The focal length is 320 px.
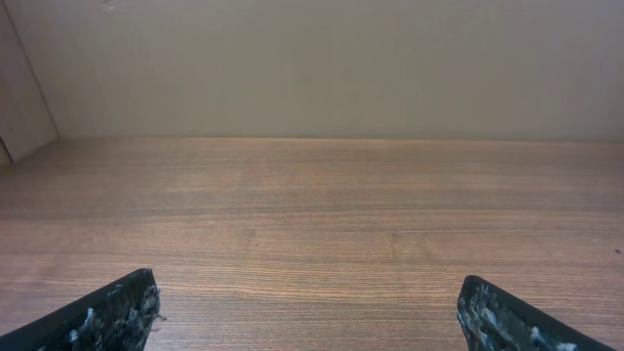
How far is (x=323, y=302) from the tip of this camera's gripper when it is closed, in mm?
214

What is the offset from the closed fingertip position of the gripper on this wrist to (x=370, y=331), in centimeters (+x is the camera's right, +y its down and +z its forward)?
(5.0, 9.8, 17.2)

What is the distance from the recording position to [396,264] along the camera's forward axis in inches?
13.13

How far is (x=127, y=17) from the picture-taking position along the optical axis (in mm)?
545

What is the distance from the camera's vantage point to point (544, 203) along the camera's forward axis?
0.428 meters

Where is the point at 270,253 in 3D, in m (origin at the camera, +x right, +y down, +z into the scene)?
(-0.046, 0.085, 0.351)

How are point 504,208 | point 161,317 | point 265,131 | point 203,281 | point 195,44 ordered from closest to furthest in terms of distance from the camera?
point 161,317 < point 203,281 < point 504,208 < point 195,44 < point 265,131

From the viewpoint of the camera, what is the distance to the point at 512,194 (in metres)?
0.448

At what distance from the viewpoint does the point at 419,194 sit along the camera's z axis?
1.474 ft

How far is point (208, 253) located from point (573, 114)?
0.688 metres

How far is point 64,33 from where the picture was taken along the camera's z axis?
22.13 inches

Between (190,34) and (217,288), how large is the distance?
1.487 ft

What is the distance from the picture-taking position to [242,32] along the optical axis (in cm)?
55.0

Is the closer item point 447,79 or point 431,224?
point 431,224

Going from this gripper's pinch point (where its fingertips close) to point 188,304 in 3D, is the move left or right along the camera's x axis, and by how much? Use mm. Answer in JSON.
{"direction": "left", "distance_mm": 114}

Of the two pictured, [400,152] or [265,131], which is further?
[265,131]

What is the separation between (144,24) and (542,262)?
2.241ft

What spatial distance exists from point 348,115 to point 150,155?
14.72 inches

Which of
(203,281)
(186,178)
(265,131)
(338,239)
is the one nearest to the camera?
(203,281)

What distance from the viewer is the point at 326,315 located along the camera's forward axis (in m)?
0.281

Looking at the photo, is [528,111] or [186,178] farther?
[528,111]

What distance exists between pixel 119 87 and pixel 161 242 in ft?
1.304

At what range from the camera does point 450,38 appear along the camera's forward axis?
1.767 ft

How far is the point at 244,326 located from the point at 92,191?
347mm

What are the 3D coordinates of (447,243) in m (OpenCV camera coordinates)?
(0.155, 0.077, 0.362)

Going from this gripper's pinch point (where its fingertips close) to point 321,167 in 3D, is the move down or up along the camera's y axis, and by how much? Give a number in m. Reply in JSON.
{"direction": "up", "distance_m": 0.049}

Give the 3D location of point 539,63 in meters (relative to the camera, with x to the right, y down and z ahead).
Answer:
(0.401, -0.199, 0.552)
